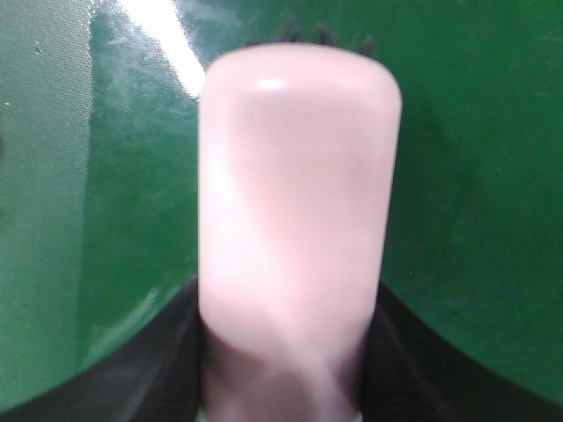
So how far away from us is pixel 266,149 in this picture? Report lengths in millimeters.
86 millimeters

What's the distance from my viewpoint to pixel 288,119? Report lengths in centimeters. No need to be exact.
8 centimeters

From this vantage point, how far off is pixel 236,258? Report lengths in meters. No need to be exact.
0.09 meters

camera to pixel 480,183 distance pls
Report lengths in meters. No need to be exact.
0.20 meters

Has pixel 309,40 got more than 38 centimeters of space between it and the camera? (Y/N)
N

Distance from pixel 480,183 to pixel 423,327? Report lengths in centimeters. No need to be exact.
13 centimeters

